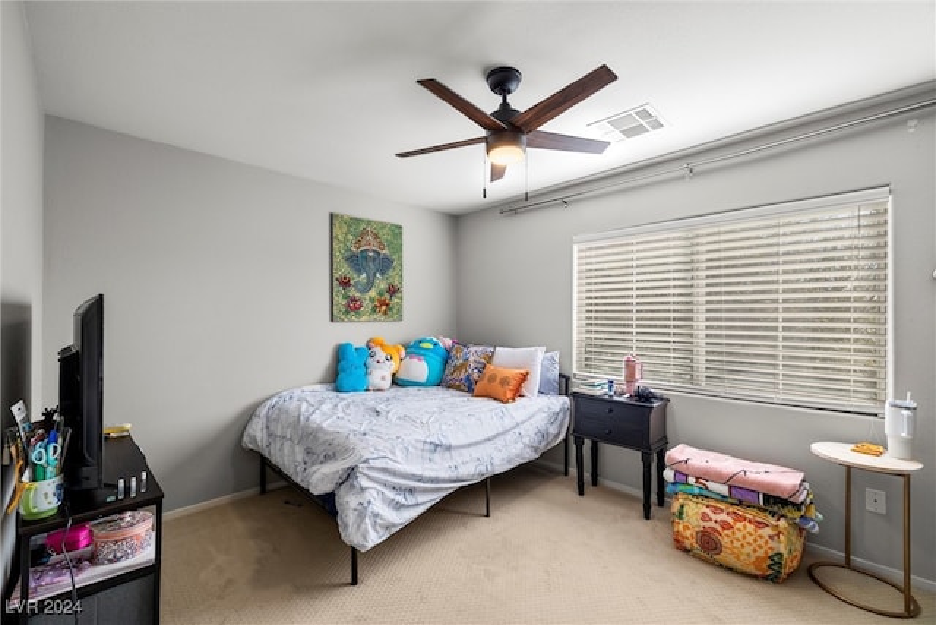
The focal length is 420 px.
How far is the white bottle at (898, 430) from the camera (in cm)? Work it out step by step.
Opposite edges: (907, 392), (900, 459)
True span: about 30.9 cm
Span in pixels = sqrt((907 - 900)^2 + (459 - 392)^2) = 67 px
Depth = focal length * true span / span in pixels = 420 * 30.9 / 67 = 193.7 cm
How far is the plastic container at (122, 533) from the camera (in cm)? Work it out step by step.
Opposite edges: (91, 533), (153, 533)
True span: about 21.3 cm
Span in pixels = 153 - 91 = 62 px
Depth = focal length * true span / span in pixels = 420 * 21.3 / 62 = 144.3 cm
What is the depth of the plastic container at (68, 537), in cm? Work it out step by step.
Opposite edges: (45, 545), (91, 533)
True span: about 15.6 cm
Span in pixels = sqrt((91 - 45)^2 + (545 - 533)^2) = 48 px
Depth = focal length * true span / span in pixels = 420 * 15.6 / 48 = 136.5 cm
